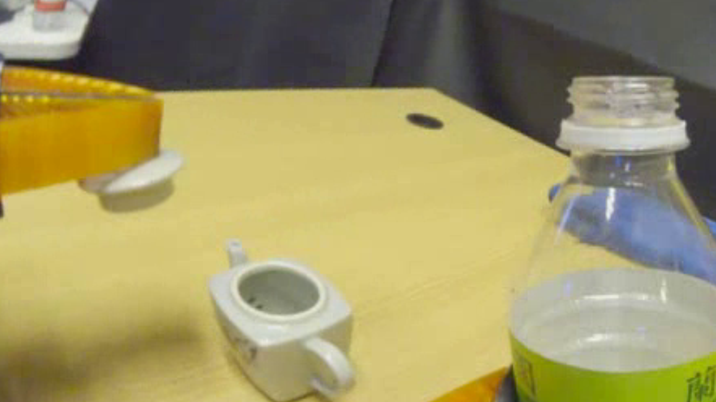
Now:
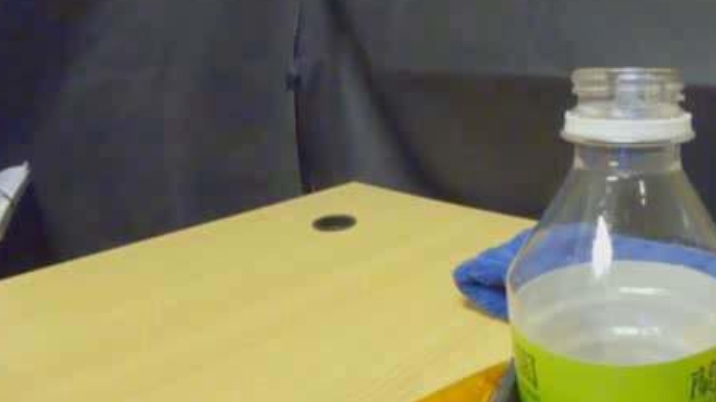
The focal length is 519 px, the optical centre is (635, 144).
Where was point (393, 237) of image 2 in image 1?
[474, 148]
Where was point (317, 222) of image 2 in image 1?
[408, 116]
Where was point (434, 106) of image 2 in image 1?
[530, 54]
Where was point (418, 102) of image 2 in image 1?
[515, 46]
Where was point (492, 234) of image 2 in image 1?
[553, 169]
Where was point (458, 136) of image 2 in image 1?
[543, 85]
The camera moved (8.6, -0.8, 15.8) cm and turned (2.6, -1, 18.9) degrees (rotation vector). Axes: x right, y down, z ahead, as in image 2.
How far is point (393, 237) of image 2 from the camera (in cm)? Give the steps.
Same point in image 1: (474, 148)
Lens distortion: too large to triangulate
Depth by eye ~ 54.1 cm
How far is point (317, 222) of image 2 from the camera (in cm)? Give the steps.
Same point in image 1: (408, 116)
Lens distortion: too large to triangulate
Depth by eye ~ 56.5 cm
